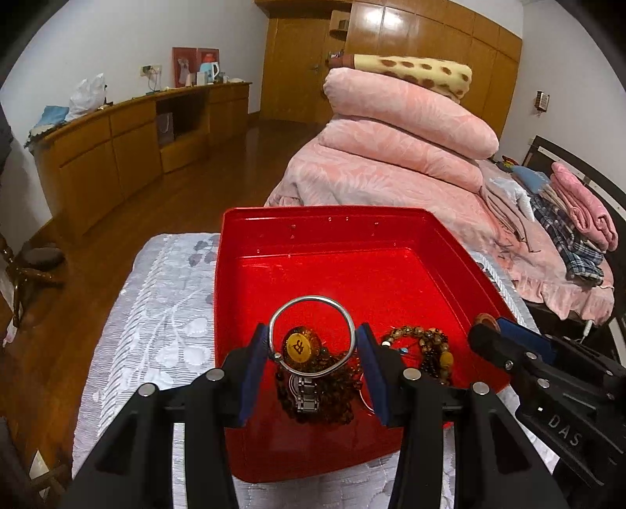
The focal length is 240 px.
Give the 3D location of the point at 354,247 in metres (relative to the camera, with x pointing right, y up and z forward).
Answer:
(0.052, 0.024, 0.300)

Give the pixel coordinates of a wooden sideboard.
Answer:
(117, 144)

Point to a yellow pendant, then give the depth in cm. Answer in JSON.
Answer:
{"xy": [299, 349], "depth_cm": 17.2}

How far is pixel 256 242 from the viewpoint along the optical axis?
26.0 cm

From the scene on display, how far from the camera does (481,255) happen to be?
0.347 meters

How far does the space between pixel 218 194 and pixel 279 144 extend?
1.133 meters

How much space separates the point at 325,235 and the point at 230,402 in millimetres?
228

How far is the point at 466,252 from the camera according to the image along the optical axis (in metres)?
0.226

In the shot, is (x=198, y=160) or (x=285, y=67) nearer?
(x=198, y=160)

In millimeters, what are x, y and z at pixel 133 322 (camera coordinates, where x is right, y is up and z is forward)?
(-177, -55, 184)

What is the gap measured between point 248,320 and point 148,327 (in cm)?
10.1

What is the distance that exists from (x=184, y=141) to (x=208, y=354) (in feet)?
5.962

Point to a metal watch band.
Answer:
[305,396]

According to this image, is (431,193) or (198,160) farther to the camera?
(198,160)

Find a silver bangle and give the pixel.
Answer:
[313, 299]

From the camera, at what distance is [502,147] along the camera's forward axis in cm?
214.2

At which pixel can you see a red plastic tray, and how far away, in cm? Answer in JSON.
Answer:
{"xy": [391, 230], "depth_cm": 29.6}

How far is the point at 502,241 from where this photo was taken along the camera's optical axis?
1.936ft

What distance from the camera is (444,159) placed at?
0.684 metres

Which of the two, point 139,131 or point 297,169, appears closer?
point 297,169

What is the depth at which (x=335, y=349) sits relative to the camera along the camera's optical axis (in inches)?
8.11

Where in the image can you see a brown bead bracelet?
(427, 345)

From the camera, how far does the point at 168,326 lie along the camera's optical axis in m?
0.191
